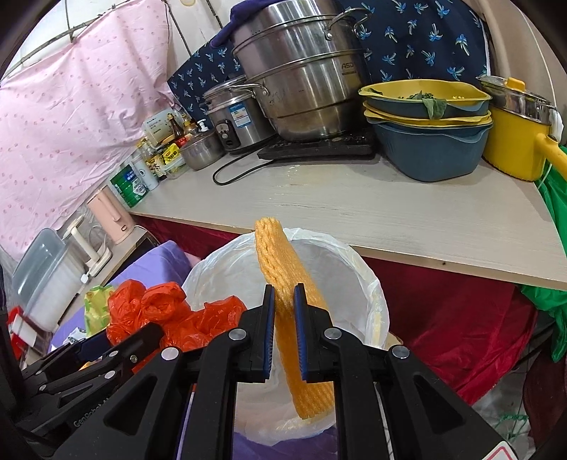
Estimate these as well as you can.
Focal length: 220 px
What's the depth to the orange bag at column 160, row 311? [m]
0.122m
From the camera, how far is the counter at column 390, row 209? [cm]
27.5cm
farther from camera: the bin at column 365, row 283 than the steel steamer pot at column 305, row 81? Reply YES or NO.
NO
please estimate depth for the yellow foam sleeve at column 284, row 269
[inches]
5.1in
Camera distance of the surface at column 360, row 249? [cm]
25.0cm
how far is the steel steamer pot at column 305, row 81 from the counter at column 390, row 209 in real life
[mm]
275mm
